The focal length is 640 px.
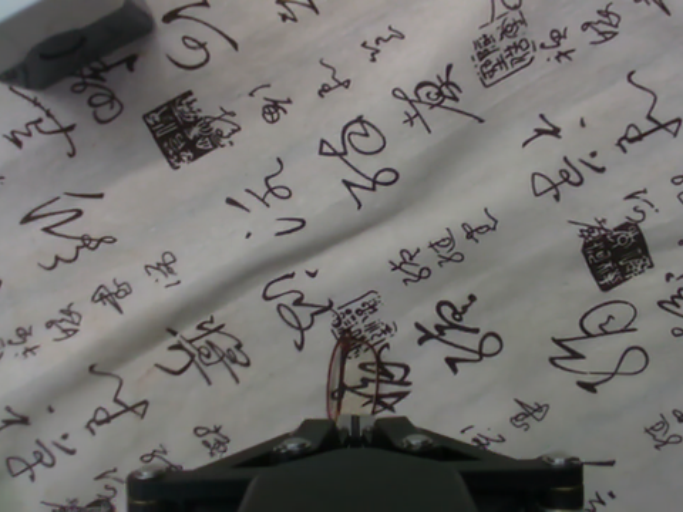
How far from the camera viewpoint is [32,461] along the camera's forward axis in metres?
0.347

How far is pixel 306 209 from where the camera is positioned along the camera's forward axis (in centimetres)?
32.6

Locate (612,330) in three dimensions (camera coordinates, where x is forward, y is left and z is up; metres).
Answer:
(0.332, -0.141, -0.039)

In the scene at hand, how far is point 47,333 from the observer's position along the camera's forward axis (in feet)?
1.113

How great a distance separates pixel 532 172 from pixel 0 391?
29.6 cm

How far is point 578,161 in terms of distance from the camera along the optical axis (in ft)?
1.055

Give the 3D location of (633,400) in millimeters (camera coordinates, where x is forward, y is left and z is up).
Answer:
(335, -154, -76)

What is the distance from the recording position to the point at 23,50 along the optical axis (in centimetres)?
27.3

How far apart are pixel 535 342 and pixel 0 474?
0.948 feet

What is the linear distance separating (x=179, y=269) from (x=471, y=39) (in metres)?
0.186

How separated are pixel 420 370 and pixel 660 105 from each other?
182 millimetres

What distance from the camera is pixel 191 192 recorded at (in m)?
0.330

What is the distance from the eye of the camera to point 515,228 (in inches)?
12.79

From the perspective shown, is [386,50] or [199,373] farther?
[199,373]

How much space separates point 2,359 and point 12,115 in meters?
0.124

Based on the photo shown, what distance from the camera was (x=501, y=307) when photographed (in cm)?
33.1

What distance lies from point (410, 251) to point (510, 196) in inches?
2.26

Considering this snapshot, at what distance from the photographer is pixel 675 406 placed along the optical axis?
33.5cm

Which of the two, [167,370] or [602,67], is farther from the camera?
[167,370]

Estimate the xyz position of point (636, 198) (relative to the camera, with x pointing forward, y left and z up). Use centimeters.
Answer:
(32.2, -15.0, 2.9)
